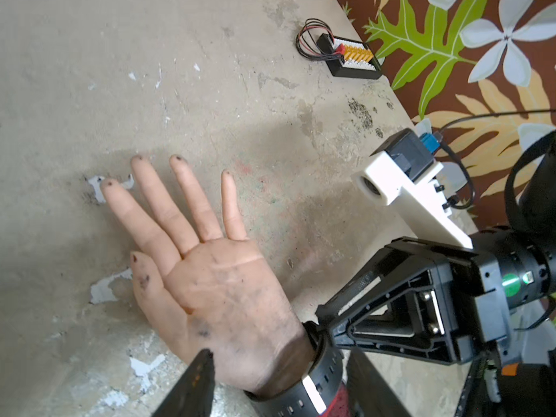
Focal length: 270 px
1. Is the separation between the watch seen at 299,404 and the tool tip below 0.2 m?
yep
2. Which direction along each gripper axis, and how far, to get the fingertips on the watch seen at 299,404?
0.009 m right, then 0.079 m down, then 0.031 m forward
